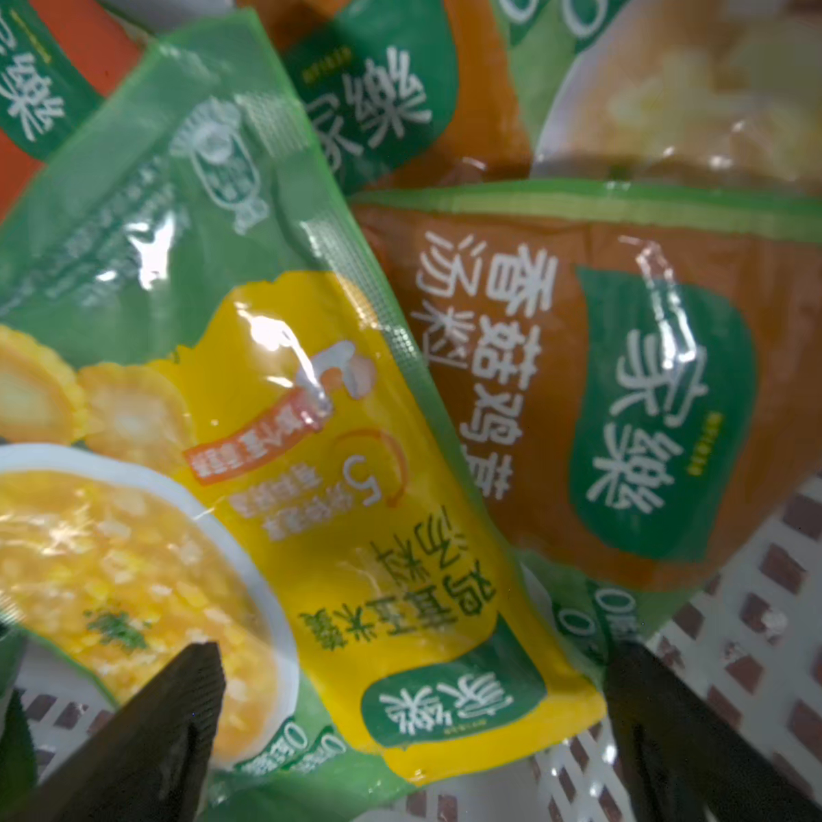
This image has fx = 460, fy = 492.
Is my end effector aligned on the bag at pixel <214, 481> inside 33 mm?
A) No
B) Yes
A
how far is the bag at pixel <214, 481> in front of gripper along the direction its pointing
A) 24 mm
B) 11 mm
B
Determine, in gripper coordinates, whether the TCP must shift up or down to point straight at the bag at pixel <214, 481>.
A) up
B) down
A
